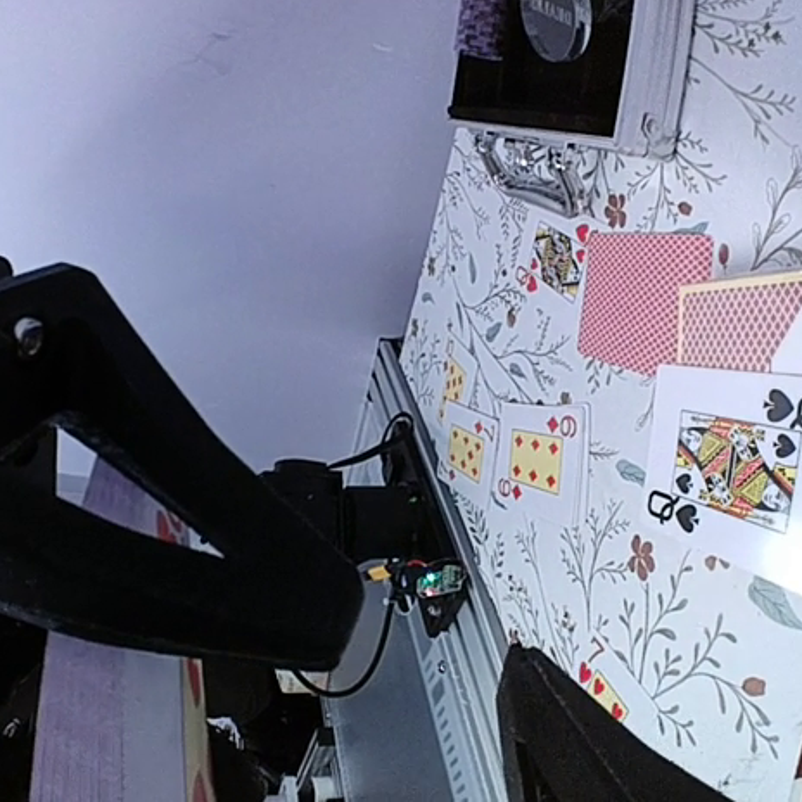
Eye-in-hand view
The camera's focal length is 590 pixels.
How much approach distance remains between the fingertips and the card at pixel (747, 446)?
The card at pixel (747, 446): 6.7 centimeters.
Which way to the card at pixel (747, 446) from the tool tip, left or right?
Right, judging by the image.
